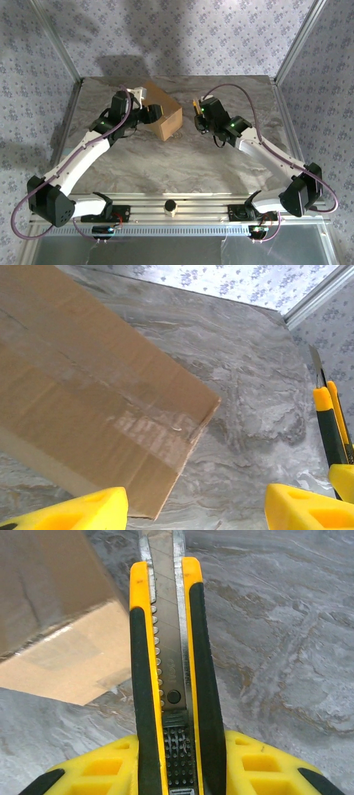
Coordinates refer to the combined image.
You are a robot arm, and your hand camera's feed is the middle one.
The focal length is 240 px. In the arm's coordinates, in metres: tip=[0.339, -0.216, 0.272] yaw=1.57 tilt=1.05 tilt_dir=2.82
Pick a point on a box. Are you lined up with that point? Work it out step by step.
Box: pixel (87, 397)
Spot straight below the gripper: (132, 516)
Offset right in the image: about -0.046 m
Offset up in the image: about 0.080 m
Image right, in the arm's axes = (cos(yaw), sin(yaw)) = (cos(1.57), sin(1.57)) = (0.001, 1.000)
Image up, in the arm's axes = (-sin(yaw), cos(yaw)) = (-1.000, 0.001)
Move = offset right * image right + offset up * image up = -0.046 * (0.001, 1.000) + 0.080 * (-1.000, 0.001) = (-0.080, -0.046) m
Goal = tip + move = (0.339, -0.216) + (-0.080, -0.046) = (0.259, -0.262) m
Length of the move = sqrt((-0.080)^2 + (-0.046)^2) = 0.092 m
Lined up (within 0.02 m)? 0.092 >= 0.02, so no
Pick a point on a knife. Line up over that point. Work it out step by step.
Knife: pixel (327, 427)
Spot straight below the gripper: (132, 516)
Offset right in the image: about 0.145 m
Offset up in the image: about 0.072 m
Image right, in the arm's axes = (cos(yaw), sin(yaw)) = (cos(1.57), sin(1.57)) = (0.001, 1.000)
Image up, in the arm's axes = (-sin(yaw), cos(yaw)) = (-1.000, 0.001)
Move = offset right * image right + offset up * image up = 0.145 * (0.001, 1.000) + 0.072 * (-1.000, 0.001) = (-0.072, 0.145) m
Goal = tip + move = (0.339, -0.216) + (-0.072, 0.145) = (0.267, -0.071) m
Length of the move = sqrt((-0.072)^2 + 0.145^2) = 0.162 m
Already lined up (within 0.02 m)? 0.162 >= 0.02, so no
